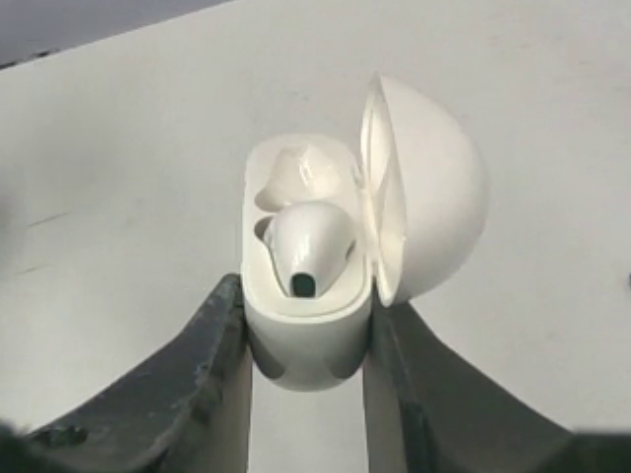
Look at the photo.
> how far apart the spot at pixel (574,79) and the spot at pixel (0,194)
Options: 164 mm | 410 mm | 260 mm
410 mm
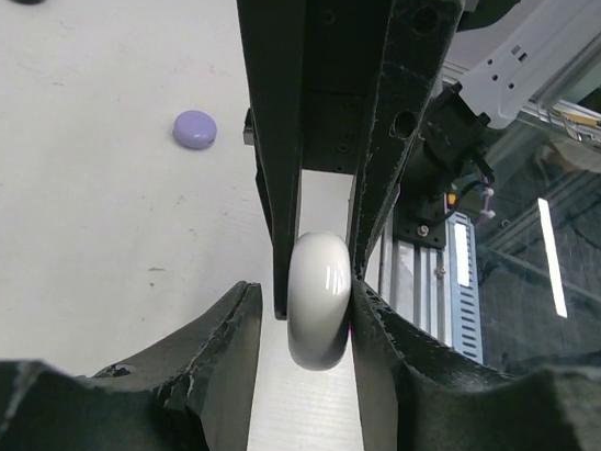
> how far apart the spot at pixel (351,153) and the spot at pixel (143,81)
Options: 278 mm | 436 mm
436 mm
